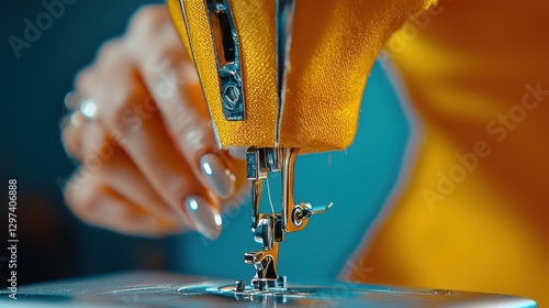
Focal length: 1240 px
[request] What size is the chrome machine part at (272, 220) along its longest edge in mm? Just the number.
[reply] 53
[request] Is the breadth of the silver ring at (78, 110) smaller than 10 mm? Yes or no?
[reply] no
[request] Does the chrome machine part at (272, 220) fit in 12 mm of space side to side? Yes or no?
[reply] no
[request] the chrome machine part at (272, 220) or the silver ring at (78, 110) nearer to camera
[reply] chrome machine part
